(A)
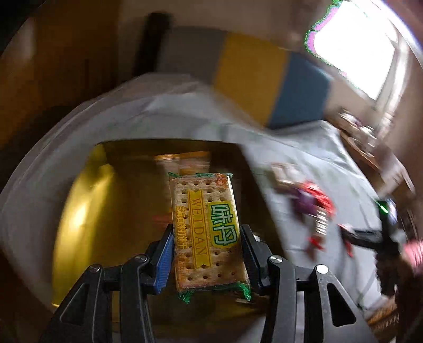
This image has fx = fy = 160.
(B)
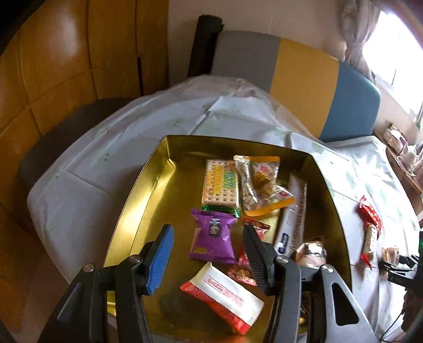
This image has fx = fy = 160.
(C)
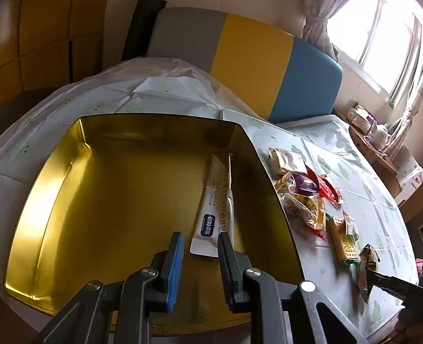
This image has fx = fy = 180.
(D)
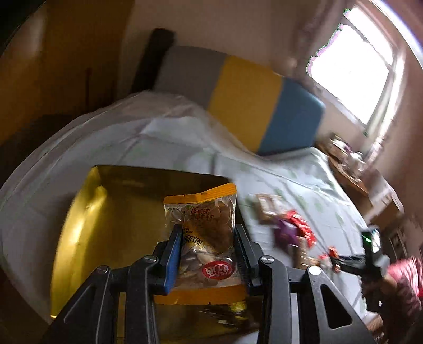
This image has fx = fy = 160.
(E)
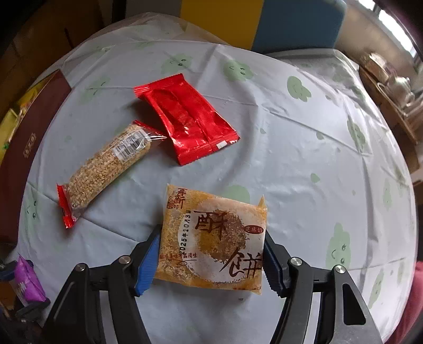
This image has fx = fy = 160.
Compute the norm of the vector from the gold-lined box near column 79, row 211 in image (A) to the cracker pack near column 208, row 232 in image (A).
0.202 m
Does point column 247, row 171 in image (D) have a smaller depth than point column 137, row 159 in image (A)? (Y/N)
N
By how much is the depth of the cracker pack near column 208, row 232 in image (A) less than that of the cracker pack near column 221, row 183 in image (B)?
0.126 m
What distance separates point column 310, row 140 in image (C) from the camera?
0.798 m
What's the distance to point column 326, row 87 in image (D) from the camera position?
0.894 m
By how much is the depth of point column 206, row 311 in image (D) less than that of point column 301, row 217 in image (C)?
0.076 m
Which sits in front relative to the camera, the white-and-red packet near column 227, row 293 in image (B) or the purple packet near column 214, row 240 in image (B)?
the white-and-red packet
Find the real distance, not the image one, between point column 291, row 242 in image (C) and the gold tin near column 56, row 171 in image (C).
0.299 m
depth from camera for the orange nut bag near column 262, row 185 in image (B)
0.231 m
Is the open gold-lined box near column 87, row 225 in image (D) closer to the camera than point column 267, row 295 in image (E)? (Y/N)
N
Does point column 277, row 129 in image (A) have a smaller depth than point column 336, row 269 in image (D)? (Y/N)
N
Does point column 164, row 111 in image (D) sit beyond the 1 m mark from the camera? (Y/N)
N
